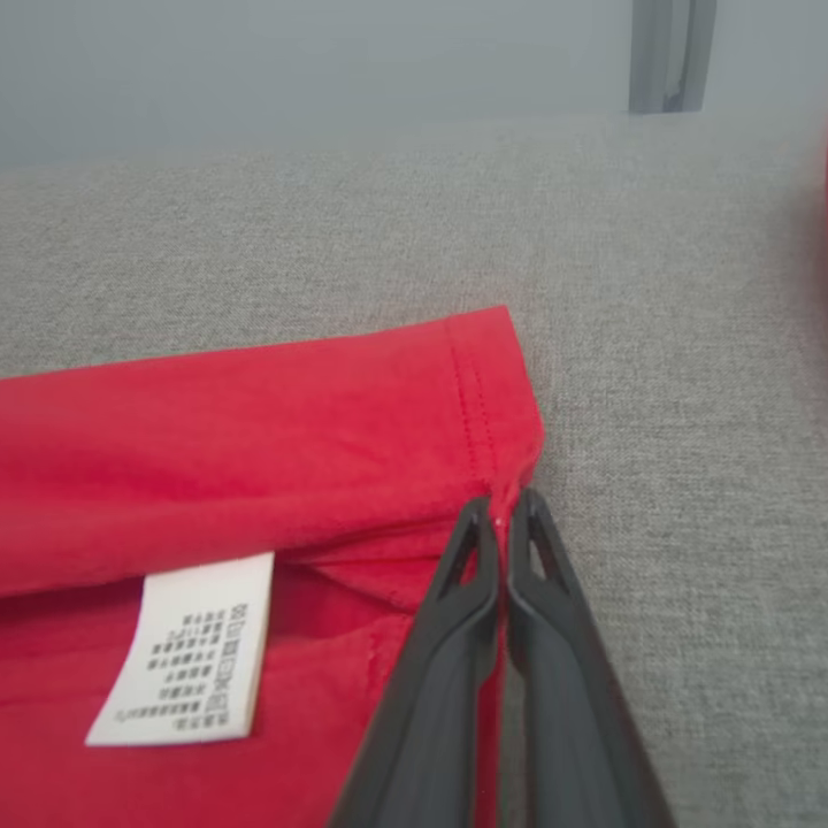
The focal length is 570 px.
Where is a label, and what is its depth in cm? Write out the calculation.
Pixel: (184, 649)
Opposite edges: (167, 744), (195, 565)
Apparent span = √((195 - 167)² + (744 - 565)²) = 181 px
Actual span ≈ 3.3 cm
Depth = focal length × actual span / apparent span = 570 × 3.3 / 181 = 10.4 cm
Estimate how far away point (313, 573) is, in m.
0.12
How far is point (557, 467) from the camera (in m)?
0.14
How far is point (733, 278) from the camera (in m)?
0.17
